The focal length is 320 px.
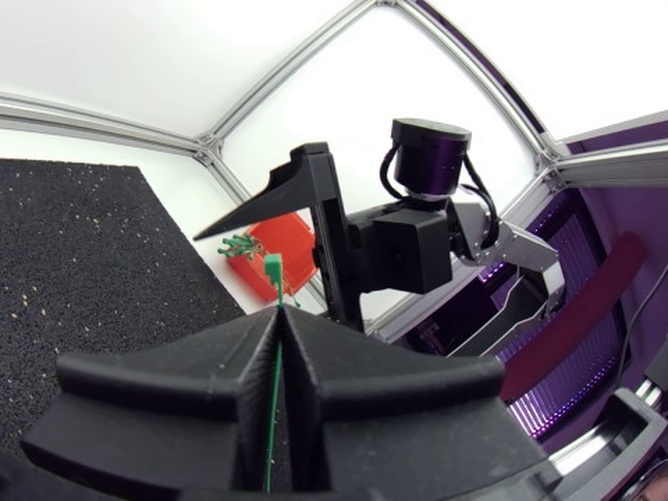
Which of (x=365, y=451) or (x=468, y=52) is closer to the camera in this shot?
(x=365, y=451)

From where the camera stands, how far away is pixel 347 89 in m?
0.785

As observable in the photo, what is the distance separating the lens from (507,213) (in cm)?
76.5

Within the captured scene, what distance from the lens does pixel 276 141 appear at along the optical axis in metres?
0.829

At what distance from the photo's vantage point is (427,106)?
0.773 meters

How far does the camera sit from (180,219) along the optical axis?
52.3cm

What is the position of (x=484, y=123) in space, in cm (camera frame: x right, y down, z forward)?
(43.8, -34.0, 76.4)

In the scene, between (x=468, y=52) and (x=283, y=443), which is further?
(x=468, y=52)

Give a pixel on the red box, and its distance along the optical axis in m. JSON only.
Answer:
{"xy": [281, 233], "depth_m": 0.744}

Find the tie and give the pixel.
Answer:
[274,267]

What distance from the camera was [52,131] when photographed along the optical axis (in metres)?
0.317

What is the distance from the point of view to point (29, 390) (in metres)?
0.135

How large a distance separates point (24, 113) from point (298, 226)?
0.611m

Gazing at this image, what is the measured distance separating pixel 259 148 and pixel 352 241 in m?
0.722

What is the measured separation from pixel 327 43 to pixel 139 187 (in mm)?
656

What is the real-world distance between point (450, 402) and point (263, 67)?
0.877m

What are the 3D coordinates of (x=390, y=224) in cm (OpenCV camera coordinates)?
(3.5, -1.5, 19.0)

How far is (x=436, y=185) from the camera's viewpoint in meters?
0.214

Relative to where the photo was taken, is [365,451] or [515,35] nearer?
[365,451]
